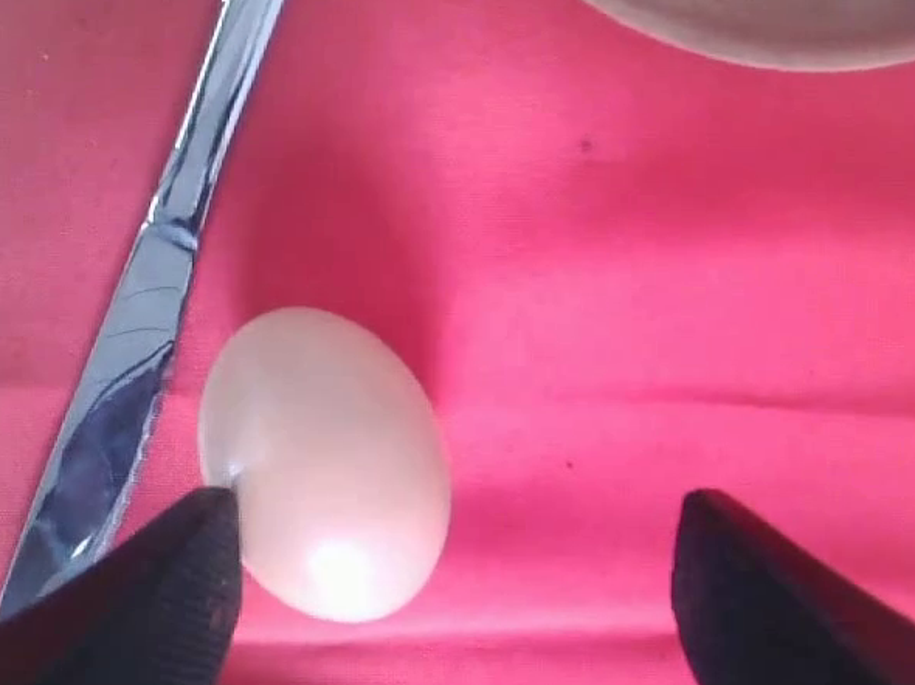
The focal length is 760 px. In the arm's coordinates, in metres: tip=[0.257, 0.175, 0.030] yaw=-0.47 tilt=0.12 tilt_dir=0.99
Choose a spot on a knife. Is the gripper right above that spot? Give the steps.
Knife: pixel (148, 315)
Spot straight below the gripper: (459, 480)
Error right in the picture ~ -0.062 m
Error up in the picture ~ 0.027 m
Picture right, in the arm's axes = (cos(yaw), sin(yaw)) = (cos(-0.47), sin(-0.47)) = (0.892, -0.453)
Picture up, in the arm's axes = (-sin(yaw), cos(yaw)) = (0.453, 0.892)
Move = error right * picture right + error up * picture up = -0.062 * (0.892, -0.453) + 0.027 * (0.453, 0.892) = (-0.043, 0.052) m
Goal = tip + move = (0.257, 0.175) + (-0.043, 0.052) = (0.214, 0.227) m
Length of the move = sqrt((-0.043)**2 + 0.052**2) = 0.067 m
Lined up (within 0.02 m)? 0.067 >= 0.02, so no
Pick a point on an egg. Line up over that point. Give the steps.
Egg: pixel (324, 464)
Spot straight below the gripper: (459, 480)
Error right in the picture ~ -0.023 m
Error up in the picture ~ 0.008 m
Picture right, in the arm's axes = (cos(yaw), sin(yaw)) = (cos(-0.47), sin(-0.47)) = (0.892, -0.453)
Picture up, in the arm's axes = (-sin(yaw), cos(yaw)) = (0.453, 0.892)
Move = error right * picture right + error up * picture up = -0.023 * (0.892, -0.453) + 0.008 * (0.453, 0.892) = (-0.017, 0.018) m
Goal = tip + move = (0.257, 0.175) + (-0.017, 0.018) = (0.240, 0.193) m
Length of the move = sqrt((-0.017)**2 + 0.018**2) = 0.025 m
Lined up before moving (within 0.02 m)? 0.025 >= 0.02, so no
